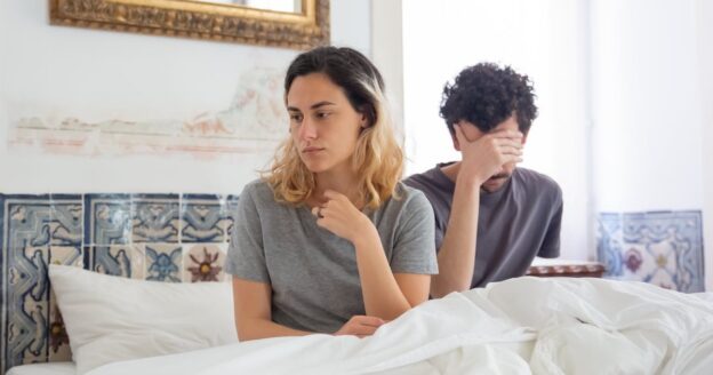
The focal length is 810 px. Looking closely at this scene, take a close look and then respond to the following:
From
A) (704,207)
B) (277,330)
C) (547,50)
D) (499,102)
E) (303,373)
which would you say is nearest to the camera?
(303,373)

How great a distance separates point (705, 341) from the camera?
1.14 metres

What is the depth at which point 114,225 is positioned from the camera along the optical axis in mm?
2170

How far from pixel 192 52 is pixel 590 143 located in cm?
153

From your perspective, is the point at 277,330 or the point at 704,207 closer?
the point at 277,330

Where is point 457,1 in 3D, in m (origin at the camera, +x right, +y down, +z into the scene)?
(0.36, -0.67, 2.91)

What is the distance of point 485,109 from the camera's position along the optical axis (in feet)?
6.34

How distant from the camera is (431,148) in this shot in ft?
9.32

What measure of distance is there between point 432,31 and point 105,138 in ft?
4.06

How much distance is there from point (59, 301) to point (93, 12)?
76cm

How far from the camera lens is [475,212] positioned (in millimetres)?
1809

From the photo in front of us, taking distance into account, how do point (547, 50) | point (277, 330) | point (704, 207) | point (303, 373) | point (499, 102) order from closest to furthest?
point (303, 373) → point (277, 330) → point (499, 102) → point (704, 207) → point (547, 50)

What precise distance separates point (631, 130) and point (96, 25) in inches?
70.0

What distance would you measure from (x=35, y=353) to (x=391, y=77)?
1.32 metres

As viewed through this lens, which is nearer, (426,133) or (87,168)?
(87,168)

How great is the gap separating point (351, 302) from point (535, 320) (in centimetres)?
47

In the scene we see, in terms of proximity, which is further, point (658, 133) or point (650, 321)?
point (658, 133)

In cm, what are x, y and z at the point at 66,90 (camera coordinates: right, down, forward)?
(-77, -26, 215)

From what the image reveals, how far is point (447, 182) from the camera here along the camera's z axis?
2.00 m

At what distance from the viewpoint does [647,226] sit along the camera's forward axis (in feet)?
9.07

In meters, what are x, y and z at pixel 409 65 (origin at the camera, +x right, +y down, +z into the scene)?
(0.18, -0.42, 2.82)

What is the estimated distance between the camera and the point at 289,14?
2.44 meters

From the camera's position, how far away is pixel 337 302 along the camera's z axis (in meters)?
1.60
